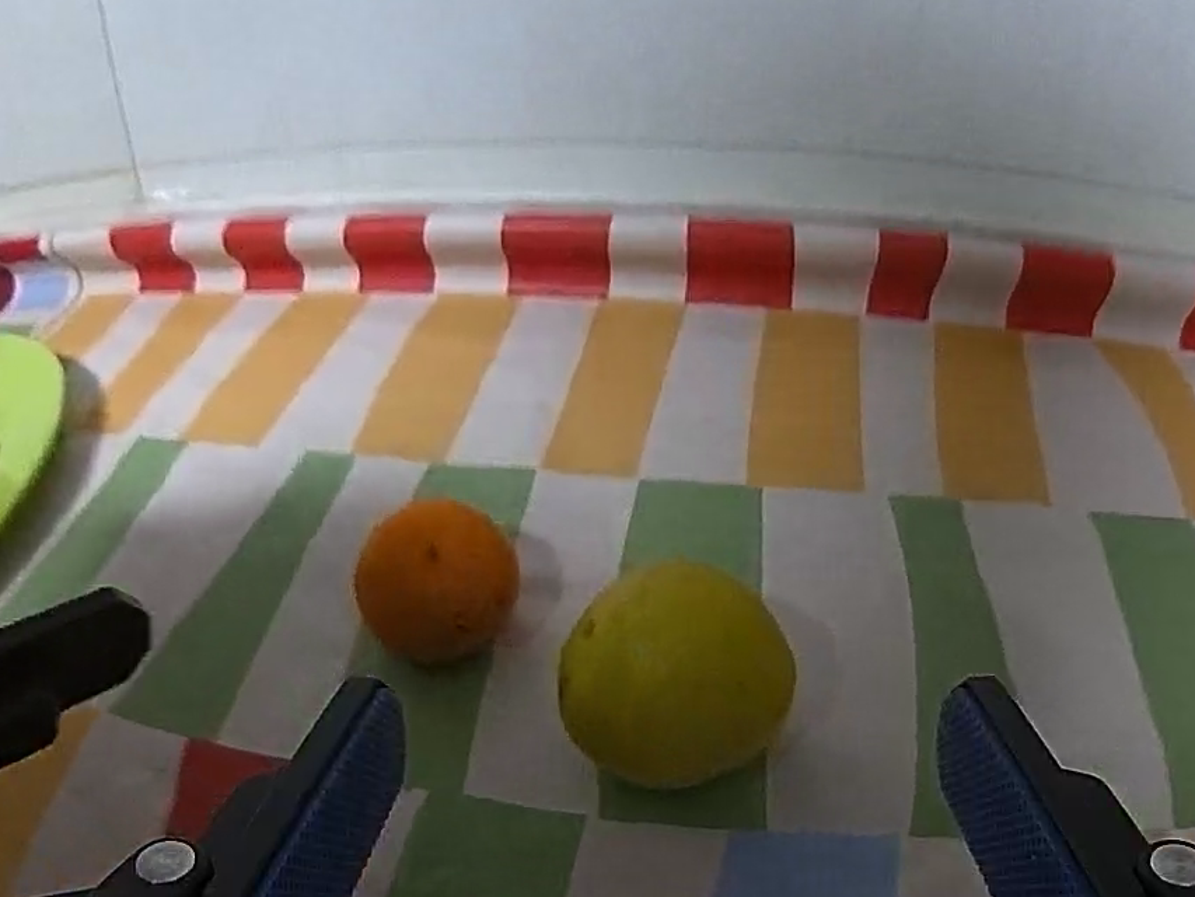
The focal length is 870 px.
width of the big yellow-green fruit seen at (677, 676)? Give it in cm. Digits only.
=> 4.9
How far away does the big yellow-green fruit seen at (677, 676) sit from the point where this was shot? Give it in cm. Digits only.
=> 16.5
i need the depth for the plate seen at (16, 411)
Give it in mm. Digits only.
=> 280
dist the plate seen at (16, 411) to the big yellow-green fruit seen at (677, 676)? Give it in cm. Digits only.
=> 29.9
